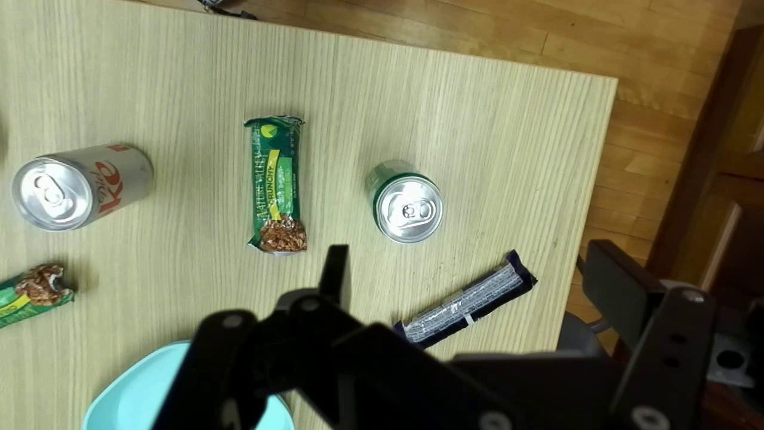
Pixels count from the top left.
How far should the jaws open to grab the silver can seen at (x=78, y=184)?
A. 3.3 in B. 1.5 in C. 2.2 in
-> C
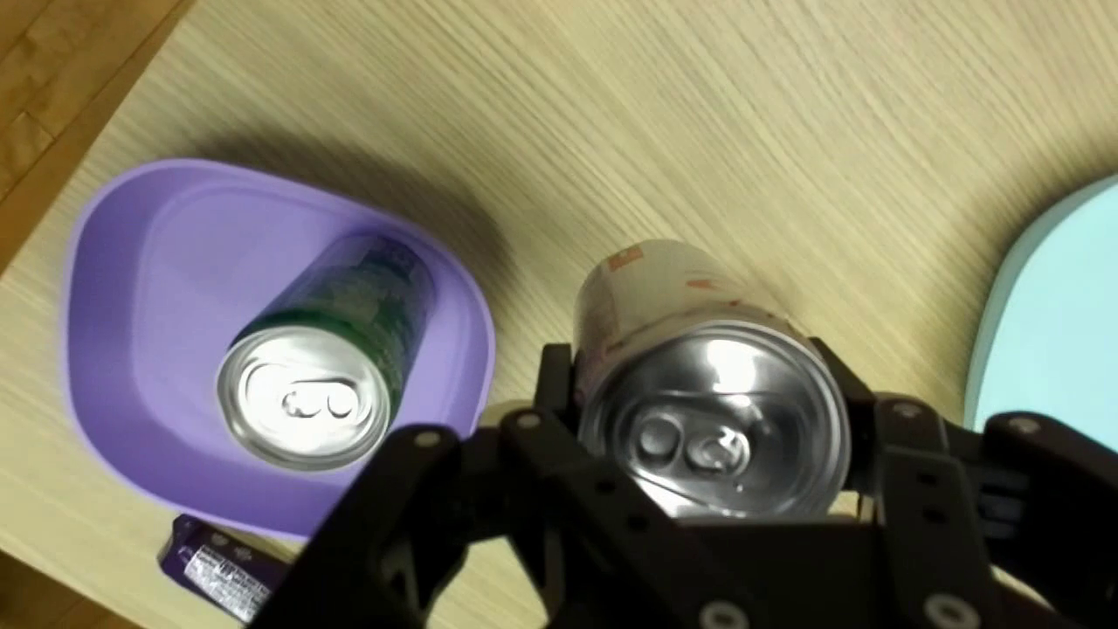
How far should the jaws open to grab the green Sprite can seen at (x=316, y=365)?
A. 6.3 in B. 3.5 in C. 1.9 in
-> C
